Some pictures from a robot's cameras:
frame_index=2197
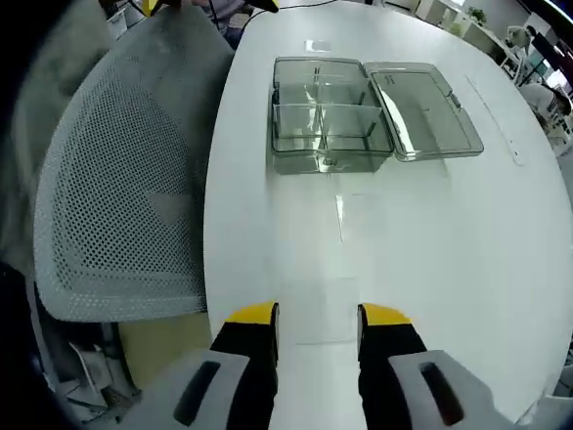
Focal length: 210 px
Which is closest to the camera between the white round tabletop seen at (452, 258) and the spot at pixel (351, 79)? The white round tabletop seen at (452, 258)
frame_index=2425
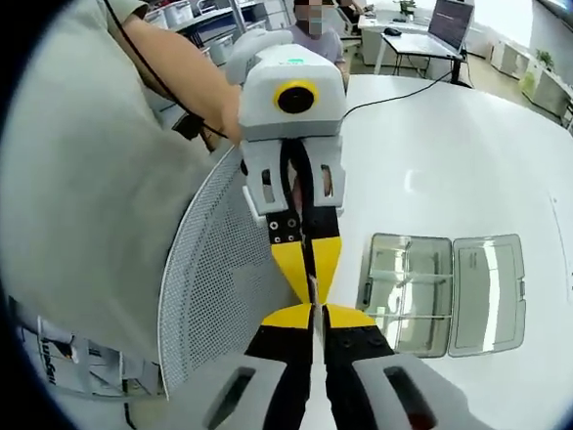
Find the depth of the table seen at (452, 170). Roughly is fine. Roughly 31cm
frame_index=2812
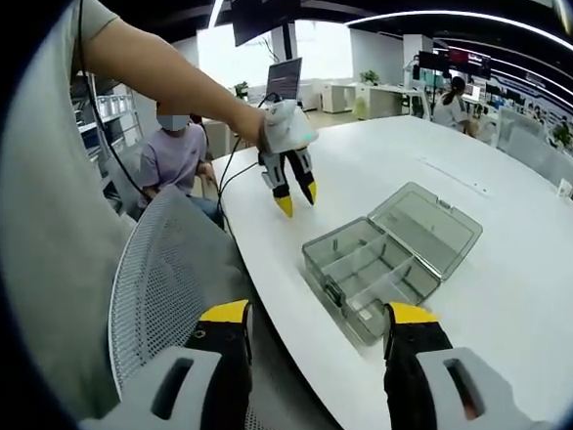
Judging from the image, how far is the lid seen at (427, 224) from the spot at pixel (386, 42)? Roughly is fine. Roughly 626cm
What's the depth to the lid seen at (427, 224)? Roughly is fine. Roughly 27cm
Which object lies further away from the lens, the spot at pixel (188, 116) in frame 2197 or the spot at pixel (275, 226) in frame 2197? The spot at pixel (188, 116) in frame 2197
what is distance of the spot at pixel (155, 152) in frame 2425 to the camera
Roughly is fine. Roughly 20cm
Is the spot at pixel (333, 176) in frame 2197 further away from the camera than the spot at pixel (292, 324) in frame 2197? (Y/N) Y
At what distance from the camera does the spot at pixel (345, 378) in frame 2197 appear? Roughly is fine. Roughly 16cm
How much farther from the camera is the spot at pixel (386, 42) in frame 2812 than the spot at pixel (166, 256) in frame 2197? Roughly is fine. 344cm
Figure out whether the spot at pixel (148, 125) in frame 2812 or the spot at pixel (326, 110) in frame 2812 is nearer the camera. The spot at pixel (148, 125) in frame 2812
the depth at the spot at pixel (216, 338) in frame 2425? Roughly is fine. Roughly 21cm
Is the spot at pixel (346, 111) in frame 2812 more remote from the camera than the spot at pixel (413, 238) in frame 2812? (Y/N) Y
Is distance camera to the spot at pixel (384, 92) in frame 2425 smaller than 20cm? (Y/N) N
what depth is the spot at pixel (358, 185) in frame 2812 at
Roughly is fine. Roughly 47cm
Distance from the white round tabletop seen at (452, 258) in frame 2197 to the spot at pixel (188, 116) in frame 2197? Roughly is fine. Roughly 39cm
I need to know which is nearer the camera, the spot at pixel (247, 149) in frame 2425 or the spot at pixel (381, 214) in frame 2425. The spot at pixel (247, 149) in frame 2425
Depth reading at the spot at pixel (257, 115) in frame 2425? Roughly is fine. Roughly 12cm
